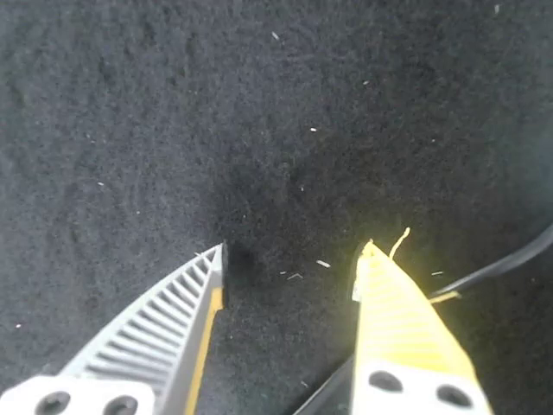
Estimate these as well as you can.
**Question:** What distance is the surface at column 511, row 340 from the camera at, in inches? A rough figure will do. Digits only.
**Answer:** 5

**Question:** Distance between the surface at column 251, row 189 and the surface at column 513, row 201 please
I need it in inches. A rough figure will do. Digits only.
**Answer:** 3

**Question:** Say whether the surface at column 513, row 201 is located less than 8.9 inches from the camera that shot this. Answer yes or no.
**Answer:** yes

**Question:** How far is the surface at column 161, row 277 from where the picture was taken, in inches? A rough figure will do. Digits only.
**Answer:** 5

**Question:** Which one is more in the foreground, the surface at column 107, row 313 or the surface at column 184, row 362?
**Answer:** surface at column 184, row 362

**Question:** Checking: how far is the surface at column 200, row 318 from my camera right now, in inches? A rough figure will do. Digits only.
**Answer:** 4

